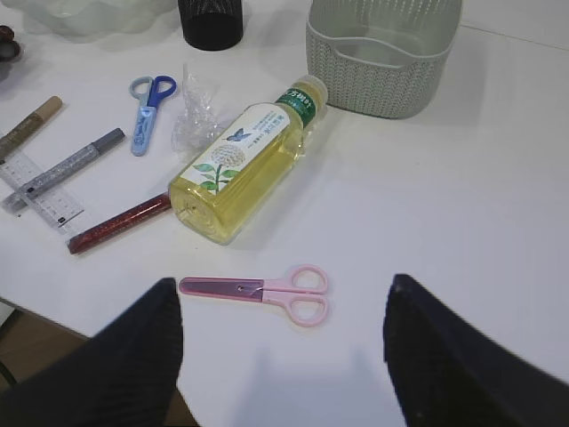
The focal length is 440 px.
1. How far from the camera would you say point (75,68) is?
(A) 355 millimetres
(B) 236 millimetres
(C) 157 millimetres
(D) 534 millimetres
D
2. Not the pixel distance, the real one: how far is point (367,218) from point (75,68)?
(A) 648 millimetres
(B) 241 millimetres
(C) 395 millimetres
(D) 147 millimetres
C
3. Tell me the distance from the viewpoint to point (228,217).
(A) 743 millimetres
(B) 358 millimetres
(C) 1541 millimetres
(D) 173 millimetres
B
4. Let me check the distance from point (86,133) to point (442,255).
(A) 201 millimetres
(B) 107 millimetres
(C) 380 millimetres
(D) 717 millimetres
C
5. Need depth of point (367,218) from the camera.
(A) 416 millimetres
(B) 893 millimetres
A
